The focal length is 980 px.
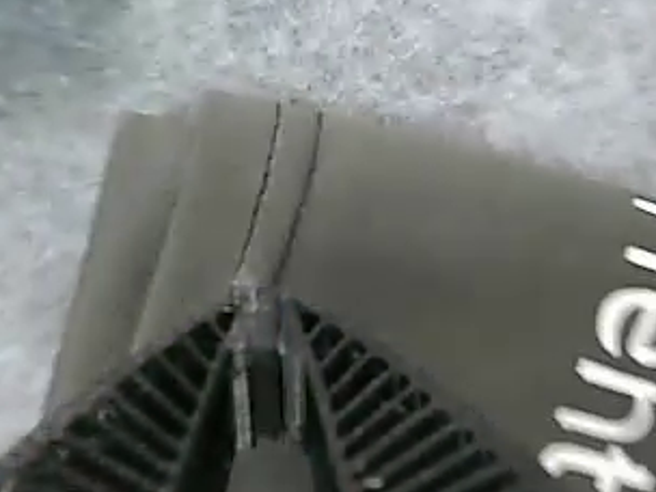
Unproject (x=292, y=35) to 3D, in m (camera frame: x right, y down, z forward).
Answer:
(-0.006, -0.033, 0.155)

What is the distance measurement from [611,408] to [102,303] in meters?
0.08

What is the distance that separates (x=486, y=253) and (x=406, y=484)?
2.32 inches

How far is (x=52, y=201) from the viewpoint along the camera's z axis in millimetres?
151

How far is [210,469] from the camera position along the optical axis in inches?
4.27

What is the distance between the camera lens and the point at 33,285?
0.497ft

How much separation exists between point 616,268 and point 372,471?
0.07 meters

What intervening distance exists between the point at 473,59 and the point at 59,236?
0.234ft

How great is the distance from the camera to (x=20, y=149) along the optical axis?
0.15 m

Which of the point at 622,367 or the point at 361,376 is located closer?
the point at 361,376

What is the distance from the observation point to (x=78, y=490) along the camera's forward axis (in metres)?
0.09

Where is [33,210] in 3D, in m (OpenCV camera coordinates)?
(-0.045, -0.005, 0.151)

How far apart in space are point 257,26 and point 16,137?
4.1cm

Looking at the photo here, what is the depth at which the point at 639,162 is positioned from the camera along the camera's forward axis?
0.532ft

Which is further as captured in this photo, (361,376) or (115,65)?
(115,65)

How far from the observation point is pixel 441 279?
14.6cm

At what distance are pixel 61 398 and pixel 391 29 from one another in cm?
7.7

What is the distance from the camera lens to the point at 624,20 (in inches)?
6.33

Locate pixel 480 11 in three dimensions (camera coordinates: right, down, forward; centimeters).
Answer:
(2.5, -3.8, 15.8)

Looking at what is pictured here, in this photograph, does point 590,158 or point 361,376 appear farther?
point 590,158

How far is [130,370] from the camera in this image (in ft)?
0.35
